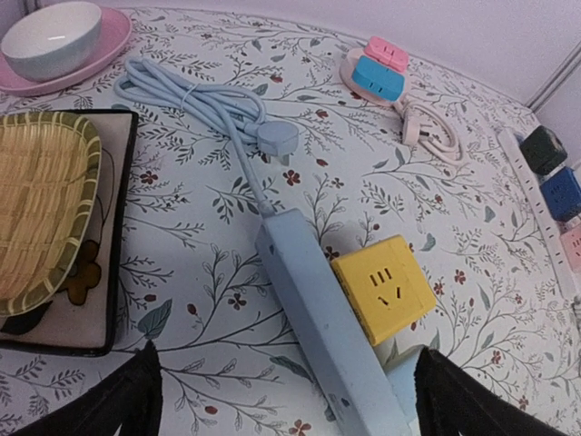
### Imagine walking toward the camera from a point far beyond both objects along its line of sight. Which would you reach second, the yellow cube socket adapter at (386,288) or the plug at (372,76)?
the yellow cube socket adapter

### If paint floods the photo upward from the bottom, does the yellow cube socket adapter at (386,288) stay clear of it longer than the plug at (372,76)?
no

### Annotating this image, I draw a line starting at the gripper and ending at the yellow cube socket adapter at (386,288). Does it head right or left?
right

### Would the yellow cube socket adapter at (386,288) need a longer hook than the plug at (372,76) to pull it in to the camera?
no

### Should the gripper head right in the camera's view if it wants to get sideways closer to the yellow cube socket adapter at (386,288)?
yes

